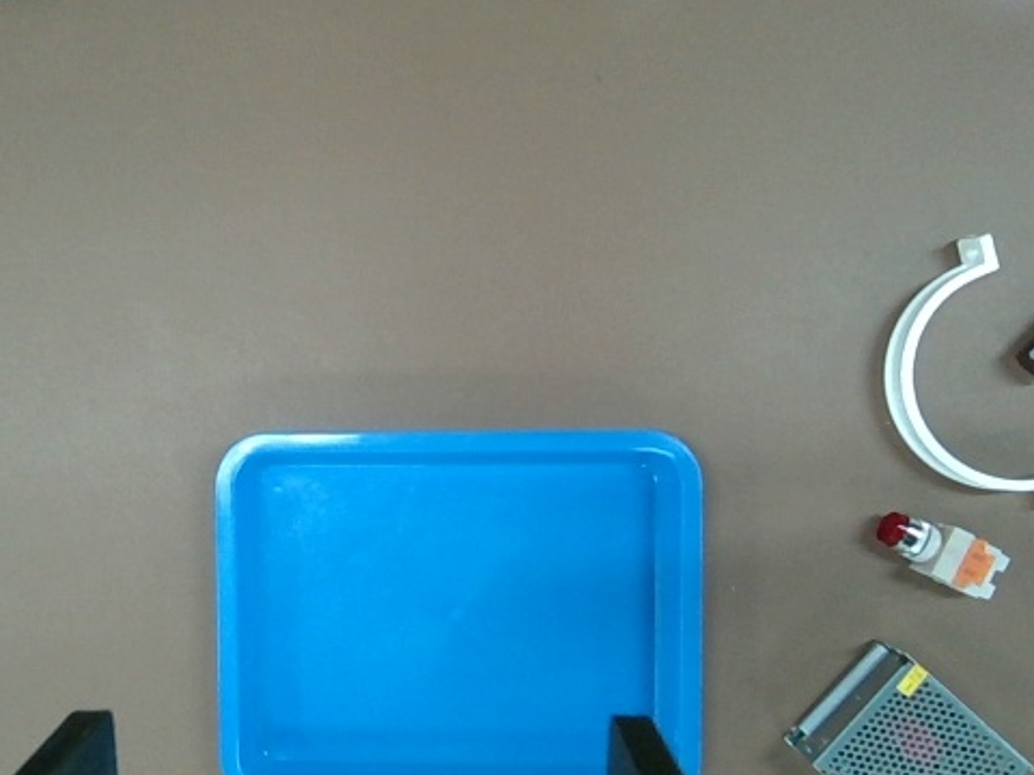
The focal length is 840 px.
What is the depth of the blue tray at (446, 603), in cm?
58.1
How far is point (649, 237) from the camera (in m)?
0.594
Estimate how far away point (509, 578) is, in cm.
59.9
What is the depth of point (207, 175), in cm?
60.3
